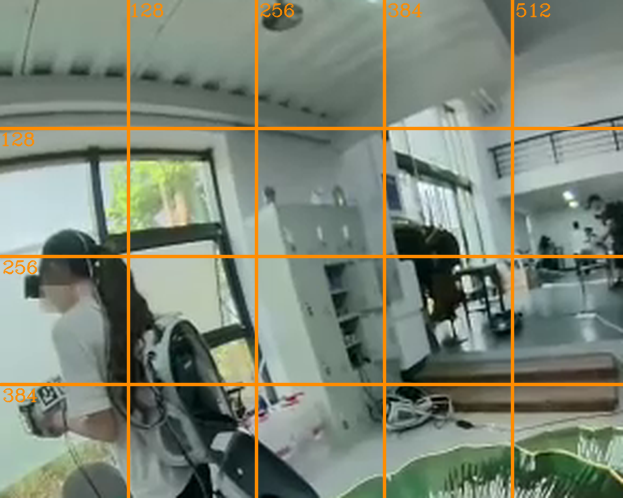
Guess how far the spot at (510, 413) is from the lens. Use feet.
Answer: 5.9 feet
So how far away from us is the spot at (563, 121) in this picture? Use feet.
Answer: 15.3 feet
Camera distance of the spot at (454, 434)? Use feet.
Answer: 6.0 feet
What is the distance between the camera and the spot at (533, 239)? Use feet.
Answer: 15.9 feet
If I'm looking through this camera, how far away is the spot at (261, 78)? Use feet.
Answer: 9.1 feet
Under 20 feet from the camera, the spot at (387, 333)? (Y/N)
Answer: Y
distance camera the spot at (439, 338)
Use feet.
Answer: 12.5 feet
